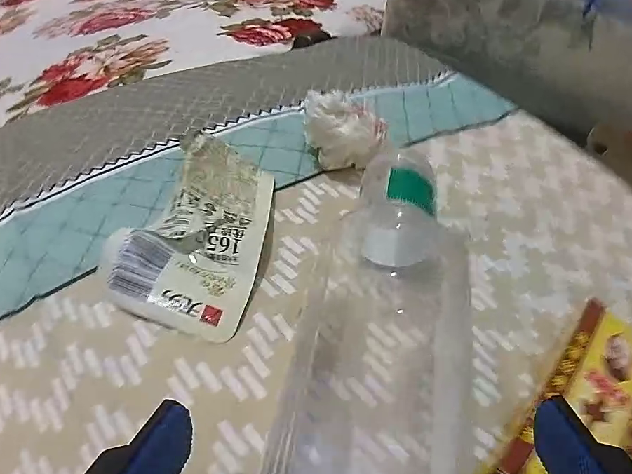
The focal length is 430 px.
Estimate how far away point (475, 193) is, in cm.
29.6
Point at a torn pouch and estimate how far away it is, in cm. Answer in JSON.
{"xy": [198, 252], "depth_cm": 20.1}
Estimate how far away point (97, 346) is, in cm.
16.4
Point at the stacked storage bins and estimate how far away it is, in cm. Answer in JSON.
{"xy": [525, 21], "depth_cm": 44.7}
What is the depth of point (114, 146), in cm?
26.0
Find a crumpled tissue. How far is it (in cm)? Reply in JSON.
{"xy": [342, 137], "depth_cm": 24.8}
